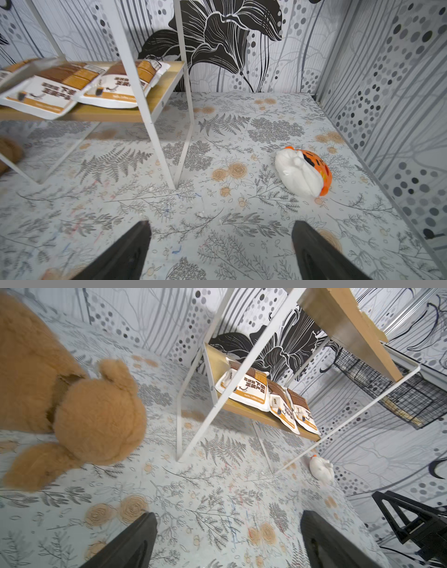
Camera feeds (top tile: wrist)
Input: if the hand moves 10cm straight ahead, does it still fall short of the white-and-orange toy at 302,172
A) Yes
B) No
Output: A
Input: Does the white-and-orange toy at 302,172 sit on the left-hand side of the gripper in this picture?
A) No
B) Yes
Output: A
